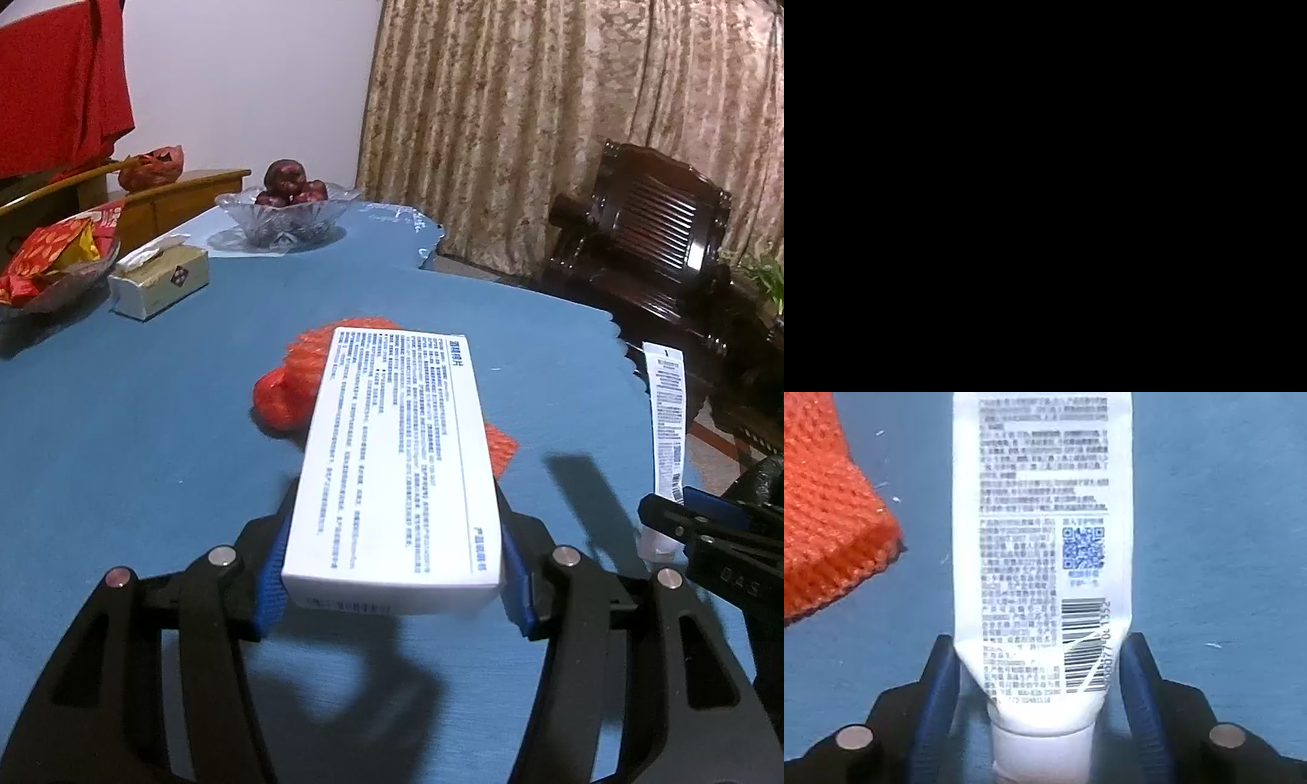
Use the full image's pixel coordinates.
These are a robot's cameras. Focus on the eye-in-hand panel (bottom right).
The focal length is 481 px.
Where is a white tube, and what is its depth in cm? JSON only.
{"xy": [1042, 491], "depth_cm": 11.9}
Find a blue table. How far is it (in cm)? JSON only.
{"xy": [1235, 491], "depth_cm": 21.6}
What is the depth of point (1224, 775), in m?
0.066
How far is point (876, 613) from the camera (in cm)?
20.0
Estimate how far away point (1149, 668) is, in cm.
10.2
